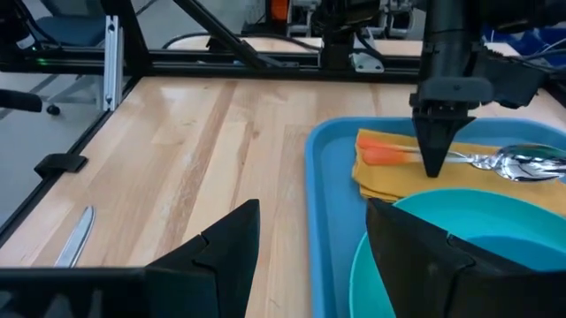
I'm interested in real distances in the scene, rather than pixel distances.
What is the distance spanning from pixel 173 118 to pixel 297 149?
20.2cm

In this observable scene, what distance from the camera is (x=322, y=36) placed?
475 mm

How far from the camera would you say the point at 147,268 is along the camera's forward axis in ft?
0.117

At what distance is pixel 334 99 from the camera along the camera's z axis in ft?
1.562

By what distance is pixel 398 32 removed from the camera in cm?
206.4

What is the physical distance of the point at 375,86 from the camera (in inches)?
19.84

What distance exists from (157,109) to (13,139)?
1.842 meters

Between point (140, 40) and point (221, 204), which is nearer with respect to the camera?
point (221, 204)

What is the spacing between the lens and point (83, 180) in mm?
355

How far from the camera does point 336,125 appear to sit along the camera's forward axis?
1.300 feet

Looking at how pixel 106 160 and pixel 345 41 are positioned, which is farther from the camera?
pixel 345 41

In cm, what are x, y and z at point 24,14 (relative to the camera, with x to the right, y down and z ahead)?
(-46.9, -26.4, 51.4)

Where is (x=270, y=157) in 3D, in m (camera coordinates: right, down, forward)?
(-0.019, -0.005, 0.382)

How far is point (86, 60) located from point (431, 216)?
0.641 meters

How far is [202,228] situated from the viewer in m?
0.308

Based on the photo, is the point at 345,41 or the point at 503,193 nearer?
the point at 503,193

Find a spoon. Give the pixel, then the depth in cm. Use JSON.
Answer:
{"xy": [517, 162], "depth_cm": 34.2}

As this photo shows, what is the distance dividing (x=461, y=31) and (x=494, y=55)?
0.156 ft
